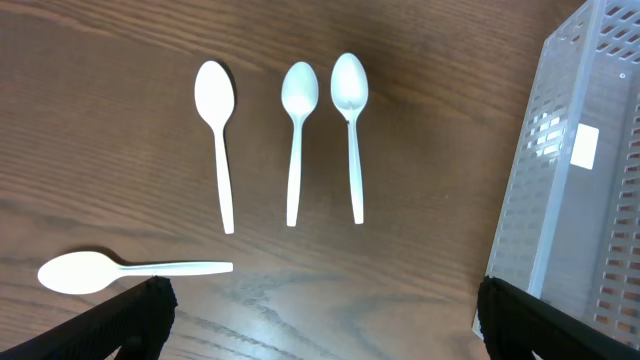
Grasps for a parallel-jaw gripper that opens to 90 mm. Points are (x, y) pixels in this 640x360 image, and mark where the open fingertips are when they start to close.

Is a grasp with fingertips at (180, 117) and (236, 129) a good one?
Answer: No

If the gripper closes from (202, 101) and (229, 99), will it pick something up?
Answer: No

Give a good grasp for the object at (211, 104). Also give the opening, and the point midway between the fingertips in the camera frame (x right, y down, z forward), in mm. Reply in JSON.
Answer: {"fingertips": [[186, 101], [245, 99]], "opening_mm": 59, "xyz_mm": [-107, -81, 327]}

